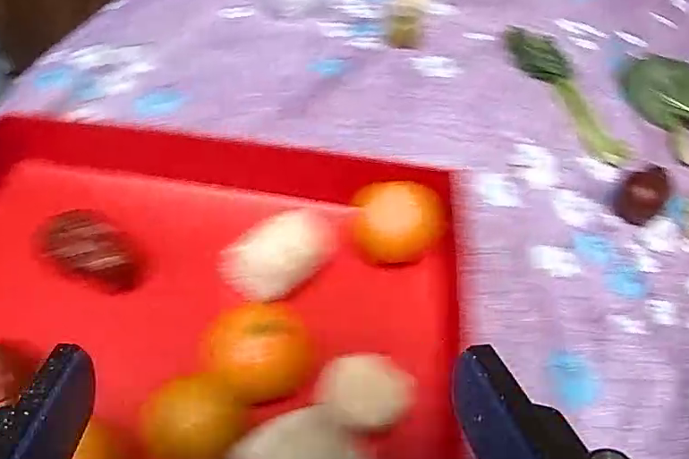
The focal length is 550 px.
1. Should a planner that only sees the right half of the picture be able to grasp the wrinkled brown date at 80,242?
No
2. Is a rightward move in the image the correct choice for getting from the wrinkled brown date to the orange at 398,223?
Yes
